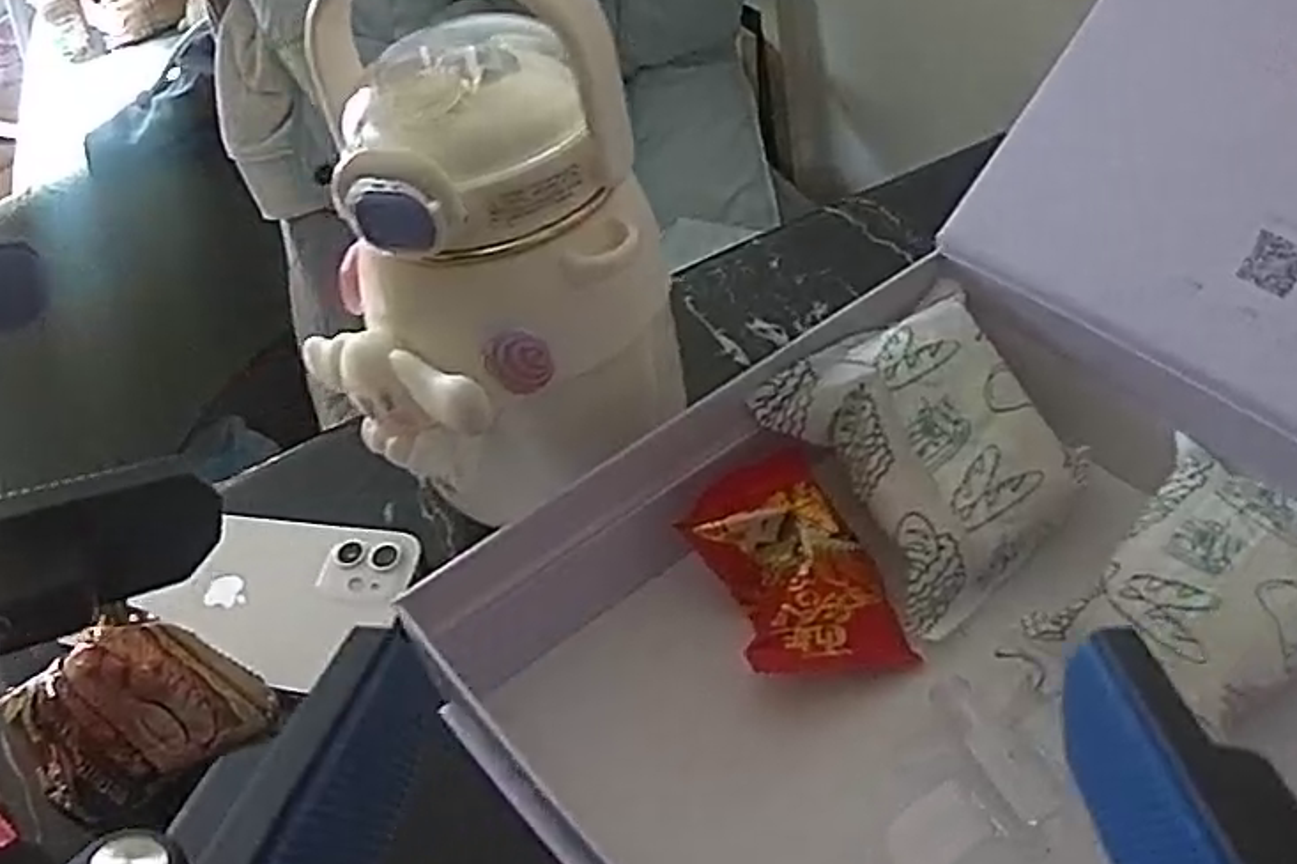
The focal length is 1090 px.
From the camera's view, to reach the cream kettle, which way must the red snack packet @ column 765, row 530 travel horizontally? left
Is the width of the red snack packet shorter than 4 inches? yes
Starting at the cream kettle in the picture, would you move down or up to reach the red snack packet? down
